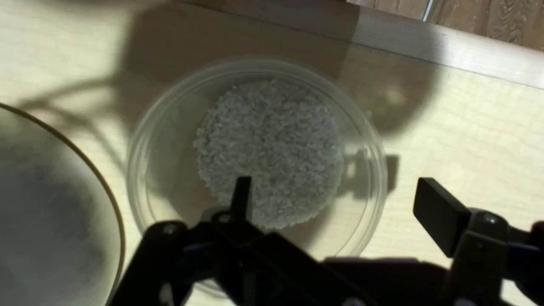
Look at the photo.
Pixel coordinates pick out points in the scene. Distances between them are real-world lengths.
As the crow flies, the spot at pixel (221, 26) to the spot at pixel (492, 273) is one hundred ninety-one millimetres.
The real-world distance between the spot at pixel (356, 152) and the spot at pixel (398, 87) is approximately fifty-five millimetres.
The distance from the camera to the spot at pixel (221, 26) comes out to two hundred three millimetres.
